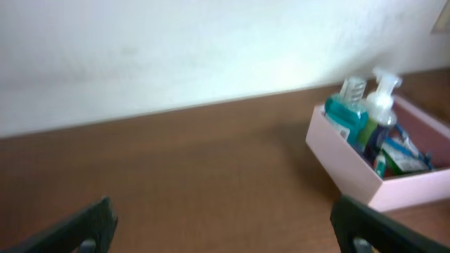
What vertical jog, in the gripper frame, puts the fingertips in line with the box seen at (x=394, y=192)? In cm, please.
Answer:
down: 16.3 centimetres
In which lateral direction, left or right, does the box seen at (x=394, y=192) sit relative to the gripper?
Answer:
right
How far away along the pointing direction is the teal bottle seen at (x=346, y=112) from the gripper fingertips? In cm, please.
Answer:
28.8 centimetres
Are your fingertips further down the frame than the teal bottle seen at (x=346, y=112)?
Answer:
yes
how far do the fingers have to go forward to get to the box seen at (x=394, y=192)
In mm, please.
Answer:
188 millimetres
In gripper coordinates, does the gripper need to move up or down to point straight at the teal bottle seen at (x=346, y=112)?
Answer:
down
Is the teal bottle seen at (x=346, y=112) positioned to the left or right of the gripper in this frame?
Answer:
right
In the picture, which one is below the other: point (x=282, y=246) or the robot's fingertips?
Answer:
point (x=282, y=246)
